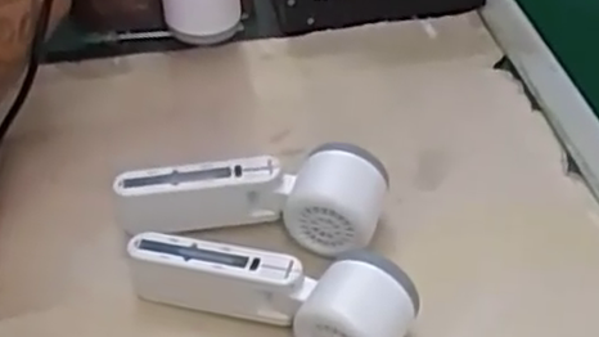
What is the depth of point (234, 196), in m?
0.516
